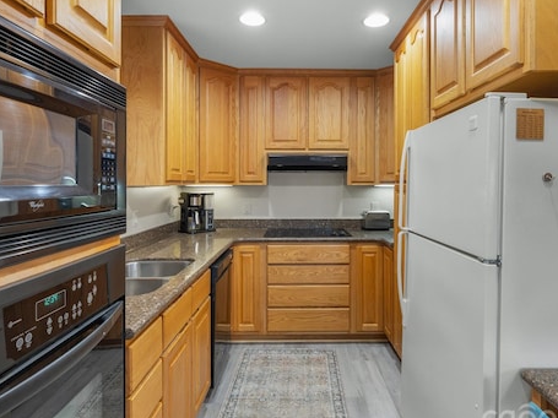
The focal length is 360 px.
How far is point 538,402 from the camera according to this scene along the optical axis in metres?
1.05

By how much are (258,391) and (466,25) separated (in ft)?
7.87

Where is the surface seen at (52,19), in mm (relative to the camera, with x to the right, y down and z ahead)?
(-486, -412, 792)

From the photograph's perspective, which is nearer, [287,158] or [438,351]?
[438,351]

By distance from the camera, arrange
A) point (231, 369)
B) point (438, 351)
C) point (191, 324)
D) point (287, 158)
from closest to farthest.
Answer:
1. point (438, 351)
2. point (191, 324)
3. point (231, 369)
4. point (287, 158)

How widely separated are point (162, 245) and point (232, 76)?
1.66 metres

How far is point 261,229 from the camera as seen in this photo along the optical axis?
3.64m

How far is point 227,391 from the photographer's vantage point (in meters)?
2.41

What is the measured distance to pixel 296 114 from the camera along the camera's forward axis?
3.30m

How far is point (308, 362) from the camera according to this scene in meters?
2.77

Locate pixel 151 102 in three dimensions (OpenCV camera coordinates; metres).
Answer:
(-0.81, -0.70, 2.35)

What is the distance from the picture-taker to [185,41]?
2673 mm

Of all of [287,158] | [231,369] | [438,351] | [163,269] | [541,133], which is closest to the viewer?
[541,133]

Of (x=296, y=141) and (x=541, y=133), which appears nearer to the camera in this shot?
(x=541, y=133)

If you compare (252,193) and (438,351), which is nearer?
(438,351)

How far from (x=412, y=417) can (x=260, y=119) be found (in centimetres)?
256

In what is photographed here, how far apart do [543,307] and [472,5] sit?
4.04 ft

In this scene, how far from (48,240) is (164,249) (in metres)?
1.84

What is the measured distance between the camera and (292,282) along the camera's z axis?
308 centimetres

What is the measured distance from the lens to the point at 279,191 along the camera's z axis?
3.70 metres

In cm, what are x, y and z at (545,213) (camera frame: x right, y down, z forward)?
(84, 1, 106)

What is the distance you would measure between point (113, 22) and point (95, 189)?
20.6 inches

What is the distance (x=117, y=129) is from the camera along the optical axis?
3.23ft
